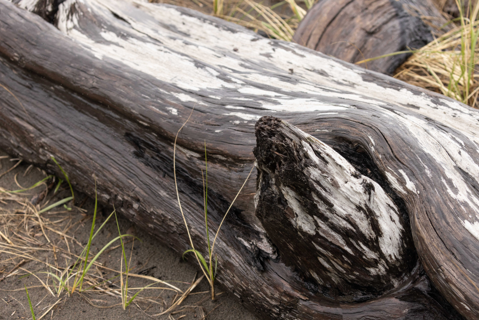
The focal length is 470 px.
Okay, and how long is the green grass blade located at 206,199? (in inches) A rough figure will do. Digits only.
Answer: 6
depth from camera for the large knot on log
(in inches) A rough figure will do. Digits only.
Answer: 20
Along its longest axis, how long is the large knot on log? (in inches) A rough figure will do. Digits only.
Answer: 9
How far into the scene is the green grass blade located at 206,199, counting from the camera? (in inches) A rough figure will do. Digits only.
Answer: 26
